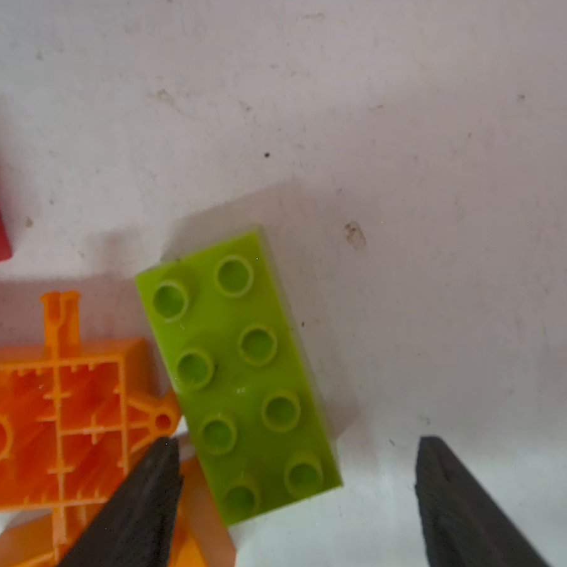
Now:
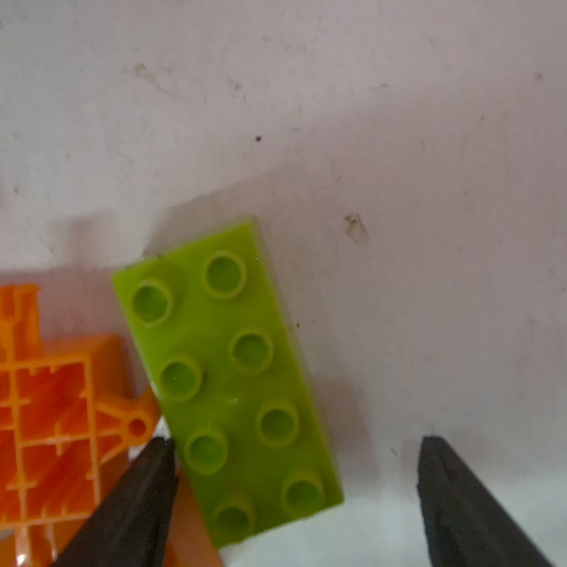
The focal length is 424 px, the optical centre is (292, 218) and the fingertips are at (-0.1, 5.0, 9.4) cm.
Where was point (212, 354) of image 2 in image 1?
[222, 346]
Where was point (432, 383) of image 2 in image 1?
[426, 378]
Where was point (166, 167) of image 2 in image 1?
[184, 181]
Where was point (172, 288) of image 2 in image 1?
[188, 288]
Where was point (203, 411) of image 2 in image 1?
[214, 399]
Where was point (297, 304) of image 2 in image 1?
[302, 305]
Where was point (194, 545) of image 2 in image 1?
[207, 524]
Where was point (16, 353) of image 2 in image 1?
[59, 352]
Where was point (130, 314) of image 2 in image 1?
[151, 311]
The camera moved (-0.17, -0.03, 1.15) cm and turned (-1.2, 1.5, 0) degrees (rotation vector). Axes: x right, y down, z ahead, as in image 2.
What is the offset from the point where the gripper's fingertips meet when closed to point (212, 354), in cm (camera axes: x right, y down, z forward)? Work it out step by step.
Match in image 1: (222, 346)
Lens distortion: small
Without the rotation = (222, 346) rotated by (1.2, -1.5, 0) degrees = (211, 337)
Shift in y = 337 - 354 = -17 px
Pixels from centre = 337 - 218 = 119 px
Depth = (focal length * move down - pixels from centre * move ahead) / shift = (424 * (-0.03) - 119 * 1.15) / (-17) = (-12.72 - 136.85) / (-17) = -149.57 / (-17) = 8.8 cm
Right of the camera = (x - centre x) * depth / focal length = (212 - 292) * 8.8 / 424 = -1.7 cm
Down from the camera = (y - centre y) * depth / focal length = (354 - 218) * 8.8 / 424 = 2.8 cm
Offset = (right, down, depth) - fingertips = (-1.7, 2.8, 8.8) - (-0.1, 5.0, 9.4) = (-1.6, -2.2, -0.6) cm
Between the fingers? no
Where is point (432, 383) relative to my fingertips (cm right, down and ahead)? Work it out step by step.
Match in image 1: (426, 378)
Lens distortion: small
Without the rotation = (426, 378) rotated by (1.2, -1.5, 0) degrees = (413, 367)
Shift in x = 413 - 432 = -19 px
Pixels from centre = 413 - 292 = 121 px
Depth = (focal length * move right - pixels from centre * move ahead) / shift = (424 * (-0.17) - 121 * 1.15) / (-19) = (-72.08 - 139.15) / (-19) = -211.23 / (-19) = 11.1 cm
Right of the camera: about 3.7 cm
Down from the camera: about 4.1 cm
Offset = (right, down, depth) - fingertips = (3.7, 4.1, 11.1) - (-0.1, 5.0, 9.4) = (3.8, -0.9, 1.7) cm
Between the fingers? no
